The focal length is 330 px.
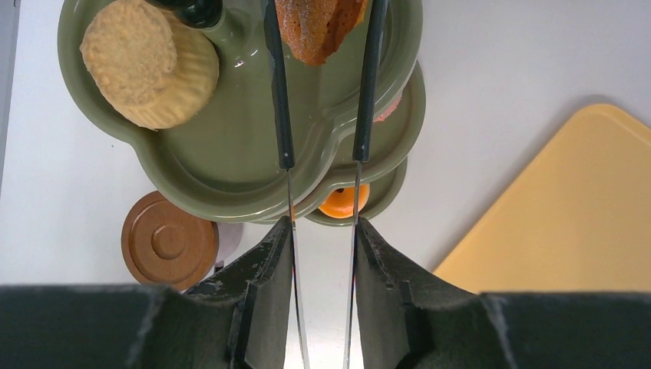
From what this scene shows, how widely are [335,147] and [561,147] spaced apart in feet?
1.09

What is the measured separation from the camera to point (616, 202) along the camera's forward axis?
0.37m

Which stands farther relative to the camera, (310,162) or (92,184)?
(92,184)

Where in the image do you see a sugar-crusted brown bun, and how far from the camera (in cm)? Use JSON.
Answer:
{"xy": [322, 27], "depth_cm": 13.3}

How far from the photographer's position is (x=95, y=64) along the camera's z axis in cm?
16.0

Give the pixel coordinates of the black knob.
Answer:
[192,8]

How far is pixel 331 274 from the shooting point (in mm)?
415

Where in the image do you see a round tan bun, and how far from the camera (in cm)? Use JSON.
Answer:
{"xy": [145, 65], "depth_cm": 15.6}

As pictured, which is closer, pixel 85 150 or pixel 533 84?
pixel 533 84

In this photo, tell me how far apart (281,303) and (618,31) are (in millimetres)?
490

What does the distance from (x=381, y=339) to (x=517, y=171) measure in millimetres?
380

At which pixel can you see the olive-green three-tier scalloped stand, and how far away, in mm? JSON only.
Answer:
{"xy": [230, 169], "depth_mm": 182}

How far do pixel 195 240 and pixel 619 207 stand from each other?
0.47 m

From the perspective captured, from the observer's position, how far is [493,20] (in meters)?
0.40

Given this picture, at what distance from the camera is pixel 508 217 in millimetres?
384

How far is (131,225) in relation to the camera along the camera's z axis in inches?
13.80

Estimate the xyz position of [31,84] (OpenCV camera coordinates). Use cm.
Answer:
(-44.3, -14.9, 48.9)

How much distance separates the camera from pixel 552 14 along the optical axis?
386 millimetres

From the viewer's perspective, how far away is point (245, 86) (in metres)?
0.18

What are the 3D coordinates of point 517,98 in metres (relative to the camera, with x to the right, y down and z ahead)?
(0.224, -0.102, 0.389)
